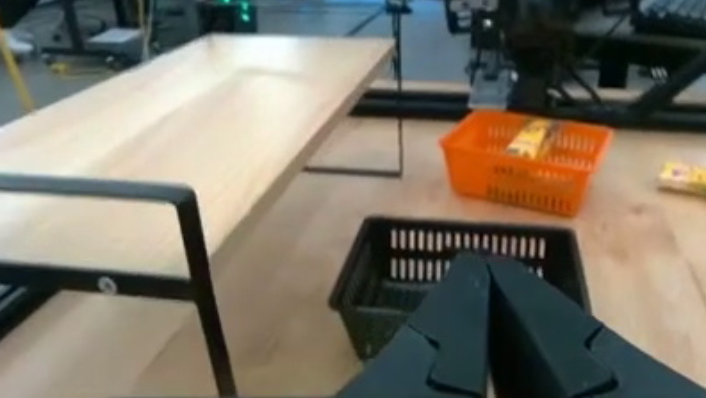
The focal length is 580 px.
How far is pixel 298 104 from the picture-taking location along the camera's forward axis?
1.338ft

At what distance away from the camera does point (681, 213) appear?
53.0cm

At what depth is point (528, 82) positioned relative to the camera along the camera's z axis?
28.95 inches

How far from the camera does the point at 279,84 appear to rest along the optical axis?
0.454m

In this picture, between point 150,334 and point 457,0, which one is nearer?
point 150,334

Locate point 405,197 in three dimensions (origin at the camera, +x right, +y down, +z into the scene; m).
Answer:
(0.056, -0.002, 0.600)

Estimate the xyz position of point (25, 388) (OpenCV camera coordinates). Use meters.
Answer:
(-0.207, 0.121, 0.403)

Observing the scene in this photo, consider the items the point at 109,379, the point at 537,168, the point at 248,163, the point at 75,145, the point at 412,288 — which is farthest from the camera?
the point at 537,168

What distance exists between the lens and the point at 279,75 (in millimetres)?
475

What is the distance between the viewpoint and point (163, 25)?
4087 millimetres

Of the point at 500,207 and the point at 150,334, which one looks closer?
the point at 150,334

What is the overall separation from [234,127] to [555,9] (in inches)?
12.32

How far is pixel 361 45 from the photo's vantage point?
55.2 centimetres

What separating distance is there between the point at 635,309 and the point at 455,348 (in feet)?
1.338

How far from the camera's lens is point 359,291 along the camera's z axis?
41.3 centimetres

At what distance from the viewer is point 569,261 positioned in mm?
395

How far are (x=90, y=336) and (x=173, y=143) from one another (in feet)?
0.581

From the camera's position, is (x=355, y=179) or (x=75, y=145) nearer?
(x=75, y=145)

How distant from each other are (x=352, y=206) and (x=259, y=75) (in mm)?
174

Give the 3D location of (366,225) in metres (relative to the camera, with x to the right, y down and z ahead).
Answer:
(0.011, 0.020, 0.442)

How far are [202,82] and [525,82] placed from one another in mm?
446

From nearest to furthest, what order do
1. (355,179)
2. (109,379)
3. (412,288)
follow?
1. (109,379)
2. (412,288)
3. (355,179)

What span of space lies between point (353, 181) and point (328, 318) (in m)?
0.230
